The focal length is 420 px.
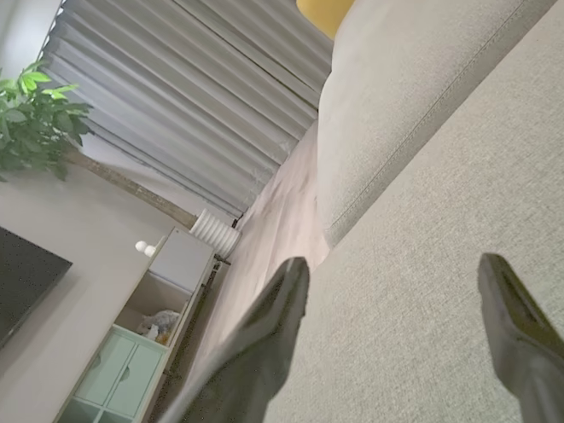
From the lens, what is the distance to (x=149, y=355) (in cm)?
248.4

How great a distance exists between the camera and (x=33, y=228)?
10.367ft

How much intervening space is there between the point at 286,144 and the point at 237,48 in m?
0.873

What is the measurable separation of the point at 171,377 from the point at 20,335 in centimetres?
82.6

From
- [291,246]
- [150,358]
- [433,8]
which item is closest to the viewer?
[433,8]

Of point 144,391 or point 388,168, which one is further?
point 144,391

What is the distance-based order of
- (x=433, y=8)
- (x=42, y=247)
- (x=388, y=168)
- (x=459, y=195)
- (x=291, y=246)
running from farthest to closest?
(x=42, y=247)
(x=291, y=246)
(x=433, y=8)
(x=388, y=168)
(x=459, y=195)

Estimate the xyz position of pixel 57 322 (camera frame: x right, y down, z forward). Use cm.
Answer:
(-127.3, 65.3, 276.0)

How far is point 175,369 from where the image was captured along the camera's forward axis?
2.917 m

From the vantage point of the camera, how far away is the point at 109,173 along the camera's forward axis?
3623mm

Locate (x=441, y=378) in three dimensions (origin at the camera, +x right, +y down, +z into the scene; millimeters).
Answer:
(77, 82, 192)

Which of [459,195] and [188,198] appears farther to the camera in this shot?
[188,198]

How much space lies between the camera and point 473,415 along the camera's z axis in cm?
16.5

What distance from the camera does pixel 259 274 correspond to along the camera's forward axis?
2.444 m

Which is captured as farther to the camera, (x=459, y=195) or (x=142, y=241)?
(x=142, y=241)

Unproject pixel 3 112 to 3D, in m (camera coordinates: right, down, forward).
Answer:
(-1.757, -0.635, 3.205)

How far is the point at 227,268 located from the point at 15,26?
2508 millimetres

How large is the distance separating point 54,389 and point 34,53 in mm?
2745

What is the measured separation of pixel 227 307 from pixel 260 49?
7.073 feet

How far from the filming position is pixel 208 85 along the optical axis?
3865 mm

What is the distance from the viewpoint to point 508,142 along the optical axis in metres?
0.253

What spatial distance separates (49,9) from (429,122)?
398.5 centimetres

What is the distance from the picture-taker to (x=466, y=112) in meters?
0.340
